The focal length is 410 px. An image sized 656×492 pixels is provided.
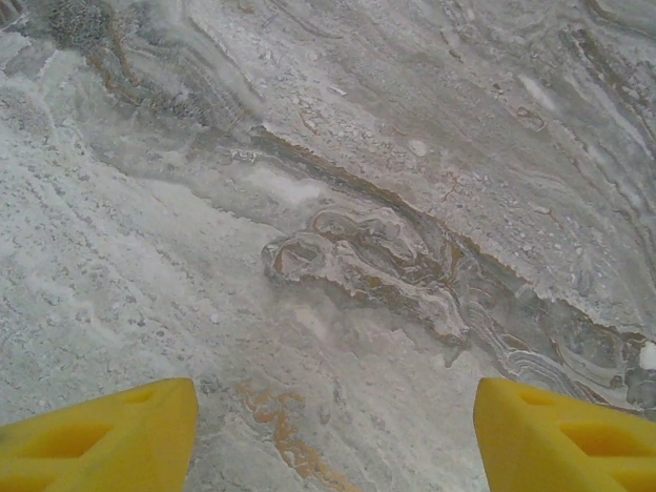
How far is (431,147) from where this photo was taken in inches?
9.14

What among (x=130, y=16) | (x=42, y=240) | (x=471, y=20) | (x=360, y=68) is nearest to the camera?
(x=42, y=240)

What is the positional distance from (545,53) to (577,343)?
207 millimetres

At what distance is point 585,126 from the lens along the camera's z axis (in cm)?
28.0

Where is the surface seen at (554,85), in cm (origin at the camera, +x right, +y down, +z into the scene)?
(15.8, -11.2, 28.5)

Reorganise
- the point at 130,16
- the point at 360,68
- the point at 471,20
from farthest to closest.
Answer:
the point at 471,20
the point at 360,68
the point at 130,16

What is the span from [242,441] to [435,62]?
9.29 inches

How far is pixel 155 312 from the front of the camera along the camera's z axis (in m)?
0.161

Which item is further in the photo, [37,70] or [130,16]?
[130,16]

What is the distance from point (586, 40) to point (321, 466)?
35.5cm

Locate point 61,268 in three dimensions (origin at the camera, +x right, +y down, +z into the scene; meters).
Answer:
(-0.102, 0.009, 0.157)

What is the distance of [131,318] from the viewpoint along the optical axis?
0.519 feet

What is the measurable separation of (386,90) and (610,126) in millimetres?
175

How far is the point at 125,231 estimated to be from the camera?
0.168m

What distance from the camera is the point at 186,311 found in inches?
6.50

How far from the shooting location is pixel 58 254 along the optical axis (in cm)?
15.8

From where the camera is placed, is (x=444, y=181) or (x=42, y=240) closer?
(x=42, y=240)

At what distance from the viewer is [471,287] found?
0.687 feet

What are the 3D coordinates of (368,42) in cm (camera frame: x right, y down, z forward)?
(2.4, -12.1, 24.4)

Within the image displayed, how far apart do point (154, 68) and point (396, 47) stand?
0.141 m

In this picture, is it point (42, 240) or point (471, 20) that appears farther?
point (471, 20)

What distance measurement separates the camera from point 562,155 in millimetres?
264

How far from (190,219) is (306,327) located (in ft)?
0.223
